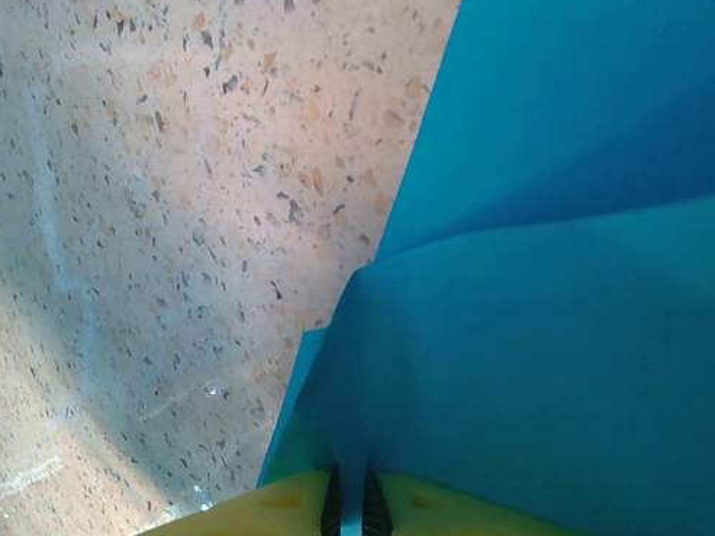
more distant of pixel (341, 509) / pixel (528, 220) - Pixel (341, 509).
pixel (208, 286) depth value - 4 in.
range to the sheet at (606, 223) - 2 in.
